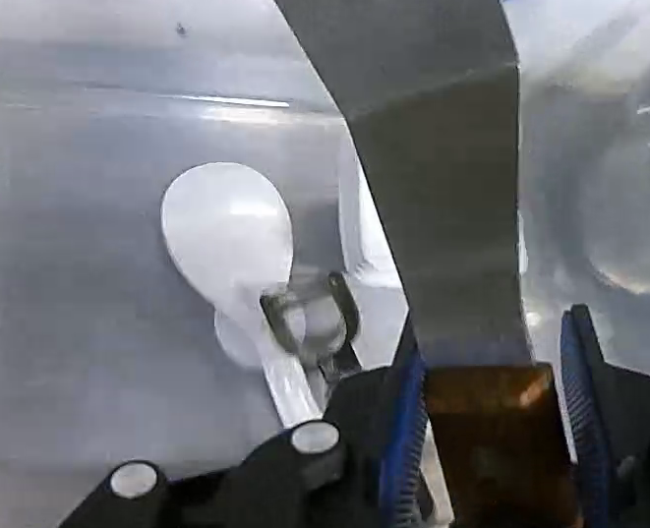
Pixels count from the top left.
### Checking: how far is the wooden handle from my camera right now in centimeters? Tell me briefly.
The camera is separated from the wooden handle by 10.7 centimetres.

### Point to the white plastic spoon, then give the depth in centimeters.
(233, 227), 31.0 centimetres

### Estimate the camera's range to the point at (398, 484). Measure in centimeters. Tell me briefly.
In this image, the depth of the point at (398, 484) is roughly 8.9 centimetres.

